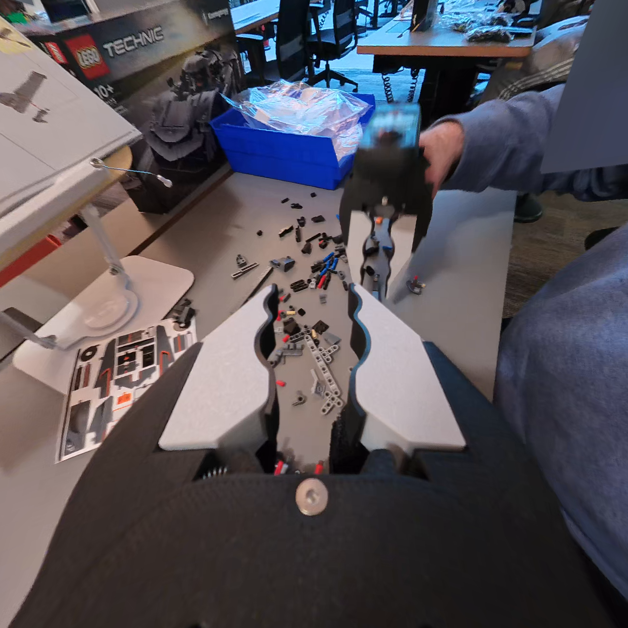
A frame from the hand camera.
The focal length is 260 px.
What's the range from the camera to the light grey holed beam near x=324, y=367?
312 mm

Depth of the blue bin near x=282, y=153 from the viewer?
518 mm

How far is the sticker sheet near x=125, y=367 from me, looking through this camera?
340 mm

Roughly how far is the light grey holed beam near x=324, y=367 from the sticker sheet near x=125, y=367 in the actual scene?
257 mm

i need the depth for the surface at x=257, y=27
2087 mm

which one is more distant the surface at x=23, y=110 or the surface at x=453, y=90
the surface at x=453, y=90

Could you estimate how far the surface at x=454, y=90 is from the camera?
1831 mm

